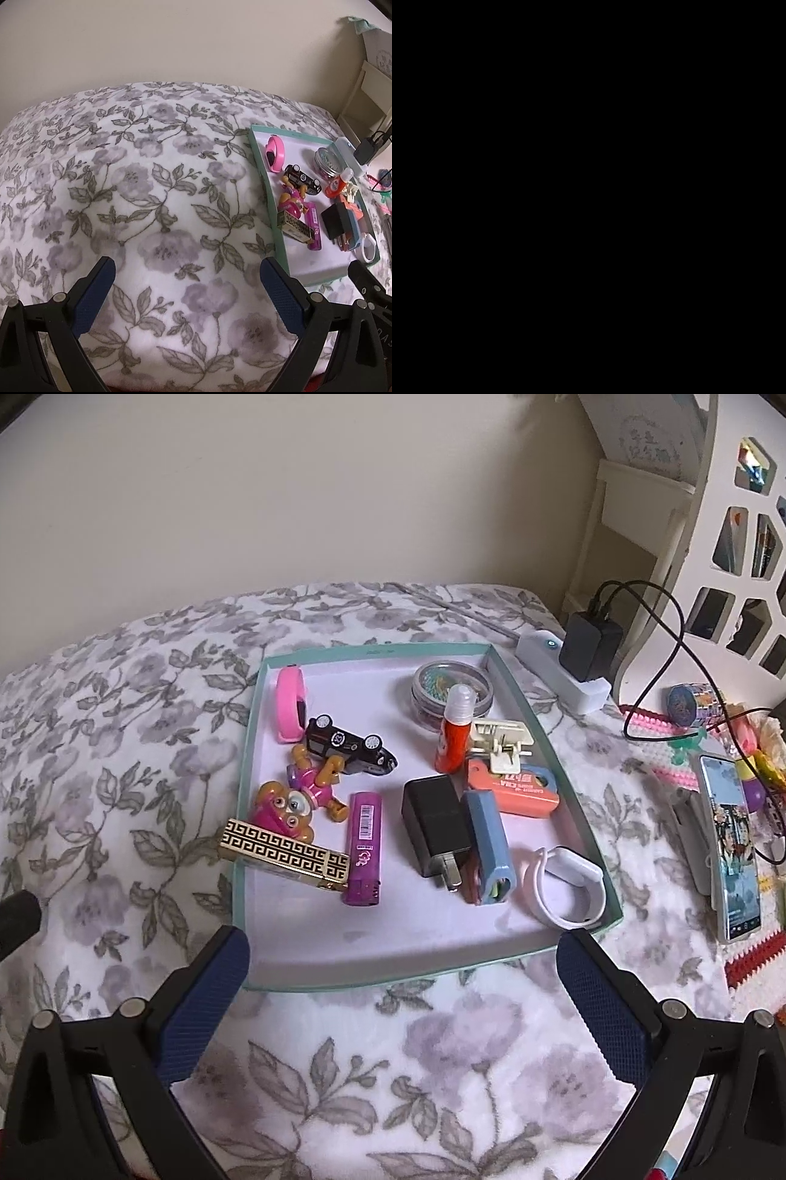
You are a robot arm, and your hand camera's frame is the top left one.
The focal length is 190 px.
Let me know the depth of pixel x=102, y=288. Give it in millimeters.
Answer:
84 mm.
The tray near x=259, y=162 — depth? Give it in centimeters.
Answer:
29.5 cm.
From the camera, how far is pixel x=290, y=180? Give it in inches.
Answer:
11.0 in.
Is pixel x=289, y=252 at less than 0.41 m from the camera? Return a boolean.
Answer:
True
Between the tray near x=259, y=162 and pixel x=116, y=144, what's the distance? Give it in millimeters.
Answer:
267 mm.
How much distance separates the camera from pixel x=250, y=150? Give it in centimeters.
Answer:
33.8 cm.
